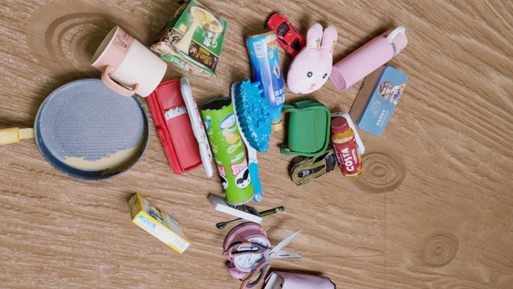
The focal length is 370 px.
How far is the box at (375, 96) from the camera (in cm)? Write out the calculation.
Edge pixels: (392, 66), (361, 129)
Actual size across the view ≈ 17.9 cm
Apparent size = √((392 − 361)² + (129 − 66)²) = 70 px
Depth = focal length × actual size / apparent size = 370 × 17.9 / 70 = 94.6 cm
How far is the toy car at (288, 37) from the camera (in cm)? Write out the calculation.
Edge pixels: (270, 16), (299, 51)
Actual size across the view ≈ 9.8 cm
Apparent size = √((299 − 270)² + (51 − 16)²) = 45 px
Depth = focal length × actual size / apparent size = 370 × 9.8 / 45 = 80.6 cm
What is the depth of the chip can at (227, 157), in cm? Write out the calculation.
Edge pixels: (213, 98), (243, 204)
Actual size across the view ≈ 24.2 cm
Apparent size = √((243 − 213)² + (204 − 98)²) = 110 px
Depth = focal length × actual size / apparent size = 370 × 24.2 / 110 = 81.4 cm
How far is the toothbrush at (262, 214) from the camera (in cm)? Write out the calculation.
Edge pixels: (216, 227), (284, 208)
Actual size across the view ≈ 17.9 cm
Apparent size = √((284 − 216)² + (227 − 208)²) = 71 px
Depth = focal length × actual size / apparent size = 370 × 17.9 / 71 = 93.3 cm
